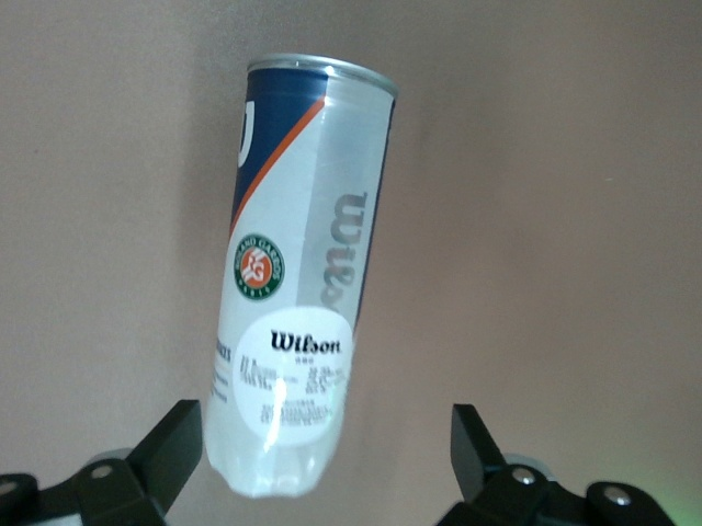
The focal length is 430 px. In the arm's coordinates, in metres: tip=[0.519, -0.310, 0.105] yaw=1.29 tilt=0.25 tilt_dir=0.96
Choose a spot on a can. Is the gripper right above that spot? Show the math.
Can: at (293, 318)
Going straight down, the gripper lands at: (312, 384)
Offset right in the picture ~ -0.008 m
Offset up in the picture ~ 0.034 m
Picture right, in the arm's axes = (cos(yaw), sin(yaw)) = (cos(1.29), sin(1.29)) = (0.277, 0.961)
Picture up, in the arm's axes = (-sin(yaw), cos(yaw)) = (-0.961, 0.277)
Move = offset right * picture right + offset up * picture up = -0.008 * (0.277, 0.961) + 0.034 * (-0.961, 0.277) = (-0.035, 0.002) m
New position = tip + move = (0.519, -0.310) + (-0.035, 0.002) = (0.484, -0.308) m
Length of the move = sqrt((-0.035)**2 + 0.002**2) = 0.035 m
Lined up (within 0.02 m)? 0.035 >= 0.02, so no
